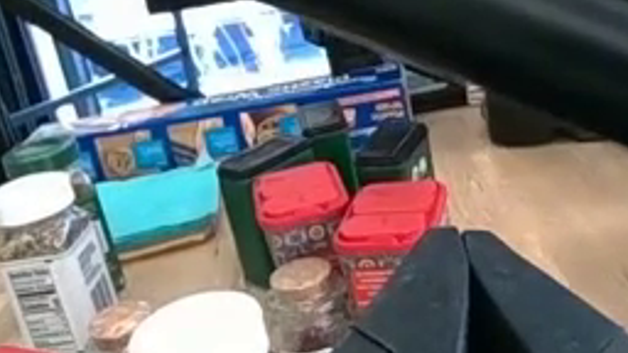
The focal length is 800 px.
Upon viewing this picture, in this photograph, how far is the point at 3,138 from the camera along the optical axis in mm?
769

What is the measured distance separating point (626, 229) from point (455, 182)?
0.489ft

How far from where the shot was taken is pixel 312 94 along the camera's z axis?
697 mm

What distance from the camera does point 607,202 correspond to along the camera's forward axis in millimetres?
516

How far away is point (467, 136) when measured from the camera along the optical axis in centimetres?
67.6

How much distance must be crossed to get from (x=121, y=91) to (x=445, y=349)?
771 millimetres

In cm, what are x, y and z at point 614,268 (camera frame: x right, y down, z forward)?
(17.2, 5.2, 44.2)

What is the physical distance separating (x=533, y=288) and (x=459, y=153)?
1.873 ft

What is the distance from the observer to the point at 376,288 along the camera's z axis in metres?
0.372

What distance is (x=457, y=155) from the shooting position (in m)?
0.641

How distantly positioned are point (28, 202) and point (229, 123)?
0.944 ft

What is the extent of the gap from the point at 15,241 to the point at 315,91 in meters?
0.321

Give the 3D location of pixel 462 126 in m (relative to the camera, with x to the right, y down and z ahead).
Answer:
(0.134, -0.046, 0.703)

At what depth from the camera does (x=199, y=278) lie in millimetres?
545

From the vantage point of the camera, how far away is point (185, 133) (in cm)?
71.7

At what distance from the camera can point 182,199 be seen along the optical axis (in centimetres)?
62.6

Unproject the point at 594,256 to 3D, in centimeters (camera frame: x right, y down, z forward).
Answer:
(16.7, 4.7, 46.0)
